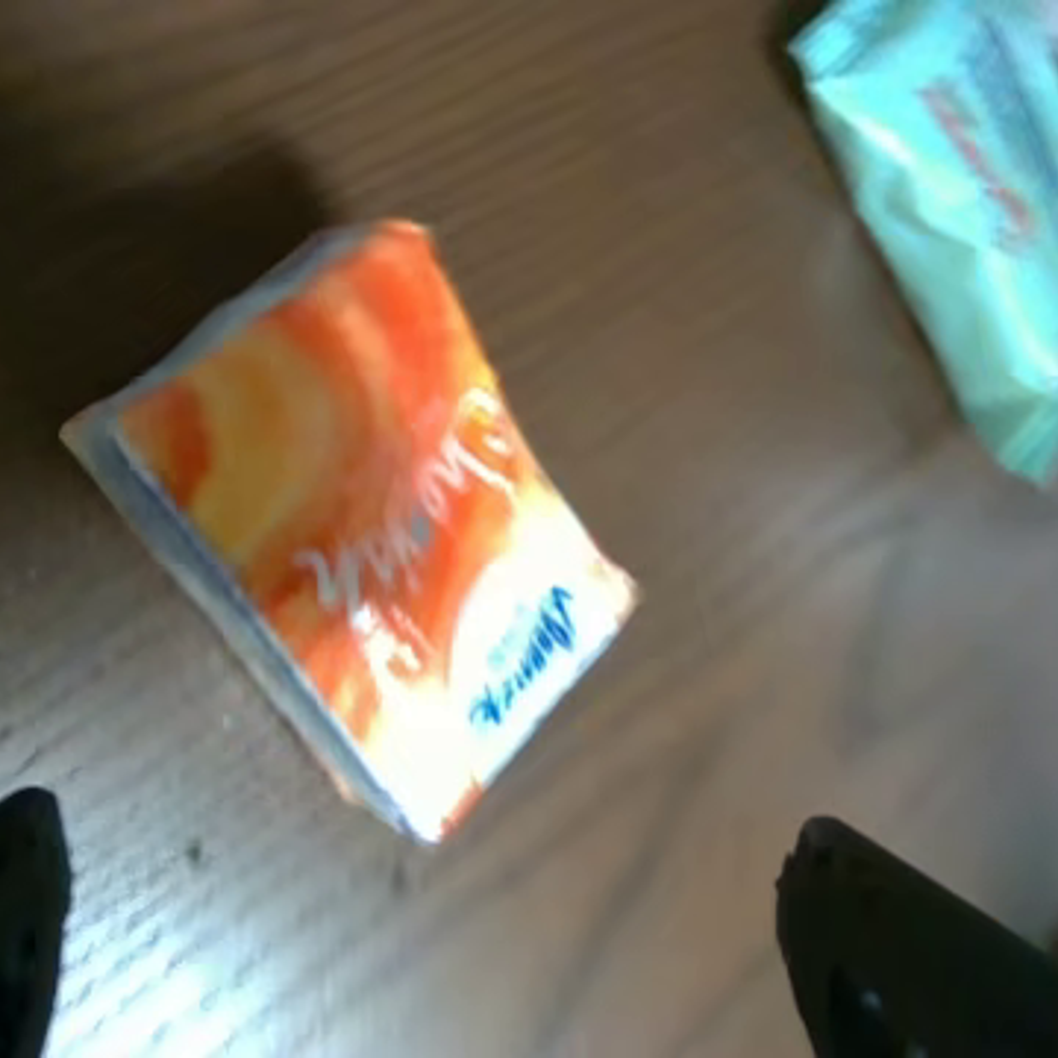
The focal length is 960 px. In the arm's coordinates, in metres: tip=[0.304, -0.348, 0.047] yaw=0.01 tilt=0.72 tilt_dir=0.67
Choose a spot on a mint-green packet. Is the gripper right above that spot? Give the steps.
Mint-green packet: at (950, 121)
Spot straight below the gripper: (194, 740)
Gap right in the image ≈ 0.164 m
Gap up in the image ≈ 0.119 m
Image right, in the arm's axes = (cos(yaw), sin(yaw)) = (cos(0.01), sin(0.01)) = (1.000, 0.010)
Image up, in the arm's axes = (-sin(yaw), cos(yaw)) = (-0.010, 1.000)
Move = gap right * image right + gap up * image up = 0.164 * (1.000, 0.010) + 0.119 * (-0.010, 1.000) = (0.163, 0.121) m
Target = tip + move = (0.304, -0.348) + (0.163, 0.121) = (0.467, -0.227) m
Length of the move = sqrt(0.163^2 + 0.121^2) = 0.203 m
Lined up (within 0.02 m)? 0.203 >= 0.02, so no
